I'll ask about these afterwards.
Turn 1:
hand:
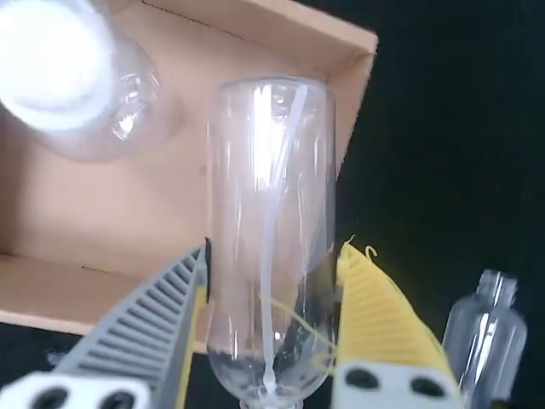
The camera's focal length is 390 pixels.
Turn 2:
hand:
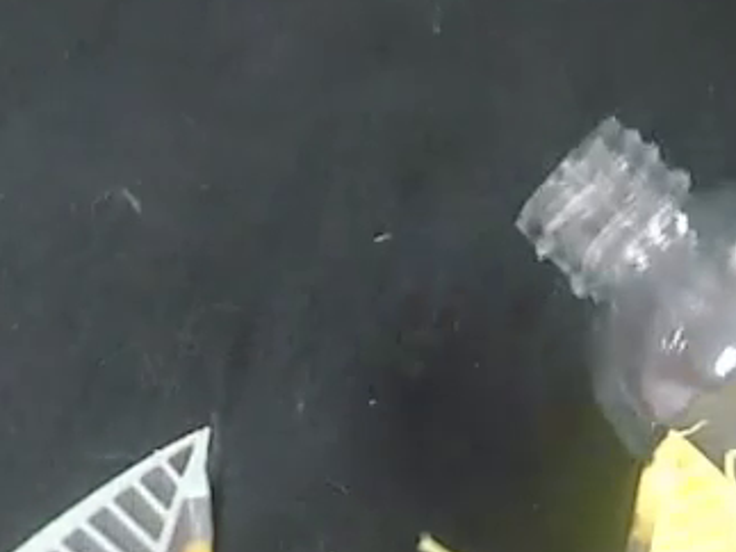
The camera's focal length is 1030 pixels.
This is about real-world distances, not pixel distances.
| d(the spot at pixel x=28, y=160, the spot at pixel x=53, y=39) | 1.8cm |
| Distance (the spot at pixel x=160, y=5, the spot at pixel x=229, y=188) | 2.8cm |
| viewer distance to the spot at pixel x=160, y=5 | 15.4cm |
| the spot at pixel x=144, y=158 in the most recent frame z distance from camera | 15.6cm |
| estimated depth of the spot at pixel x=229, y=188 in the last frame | 15.6cm |
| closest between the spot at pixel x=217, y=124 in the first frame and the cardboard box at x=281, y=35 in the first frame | The spot at pixel x=217, y=124 in the first frame |
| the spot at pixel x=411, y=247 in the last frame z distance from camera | 15.5cm |
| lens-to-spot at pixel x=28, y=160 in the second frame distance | 15.8cm |
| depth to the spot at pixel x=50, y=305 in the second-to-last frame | 16.8cm |
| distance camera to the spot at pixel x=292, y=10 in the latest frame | 15.2cm |
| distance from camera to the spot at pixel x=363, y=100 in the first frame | 22.5cm |
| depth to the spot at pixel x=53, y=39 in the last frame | 15.5cm |
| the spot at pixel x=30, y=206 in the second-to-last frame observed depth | 20.4cm |
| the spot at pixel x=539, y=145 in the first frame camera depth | 24.2cm |
